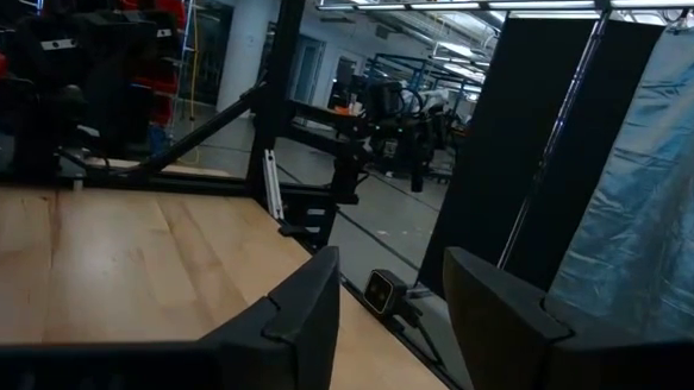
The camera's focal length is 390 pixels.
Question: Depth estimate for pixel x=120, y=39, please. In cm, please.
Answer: Close to 48.7 centimetres.

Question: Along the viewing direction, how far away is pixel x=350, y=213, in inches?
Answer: Estimated at 151.0 inches.

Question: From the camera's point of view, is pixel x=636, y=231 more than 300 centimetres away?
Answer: Nope.

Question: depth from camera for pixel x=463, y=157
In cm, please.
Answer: 236.1 centimetres or so.

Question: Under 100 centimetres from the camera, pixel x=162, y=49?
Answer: Yep.

